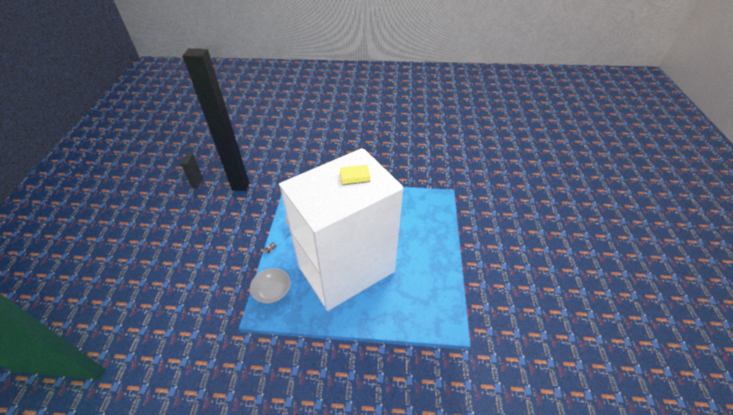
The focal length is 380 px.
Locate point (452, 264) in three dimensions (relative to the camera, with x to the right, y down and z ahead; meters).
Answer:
(0.358, 0.239, 1.597)

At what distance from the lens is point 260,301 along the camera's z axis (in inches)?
56.96

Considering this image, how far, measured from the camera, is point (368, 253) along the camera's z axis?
1359 mm

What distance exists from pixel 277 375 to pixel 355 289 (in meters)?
1.010

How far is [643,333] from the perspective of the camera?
90.47 inches

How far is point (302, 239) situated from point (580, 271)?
2.092m

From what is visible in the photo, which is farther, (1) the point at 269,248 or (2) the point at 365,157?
(1) the point at 269,248

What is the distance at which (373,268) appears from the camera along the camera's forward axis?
1452 millimetres

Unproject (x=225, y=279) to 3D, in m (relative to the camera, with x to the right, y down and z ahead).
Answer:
(-0.938, 0.479, 2.547)

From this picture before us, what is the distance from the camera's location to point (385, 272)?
1535 mm

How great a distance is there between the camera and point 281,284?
1.531 m

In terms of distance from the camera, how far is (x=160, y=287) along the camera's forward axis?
8.226 ft

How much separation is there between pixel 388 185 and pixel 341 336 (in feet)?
1.919

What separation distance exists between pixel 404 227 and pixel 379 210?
530 mm

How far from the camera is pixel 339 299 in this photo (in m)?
1.452

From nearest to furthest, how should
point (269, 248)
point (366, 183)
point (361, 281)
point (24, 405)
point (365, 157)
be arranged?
point (366, 183) < point (365, 157) < point (361, 281) < point (269, 248) < point (24, 405)

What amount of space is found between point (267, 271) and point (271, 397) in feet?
3.036

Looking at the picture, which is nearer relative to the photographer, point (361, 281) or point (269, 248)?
point (361, 281)

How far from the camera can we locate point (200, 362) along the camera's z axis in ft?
7.153

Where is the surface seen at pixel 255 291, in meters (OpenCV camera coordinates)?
(-0.432, 0.328, 1.494)

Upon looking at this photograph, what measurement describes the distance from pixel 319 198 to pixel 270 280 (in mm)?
532

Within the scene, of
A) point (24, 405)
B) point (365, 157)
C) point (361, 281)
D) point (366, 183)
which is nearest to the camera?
point (366, 183)
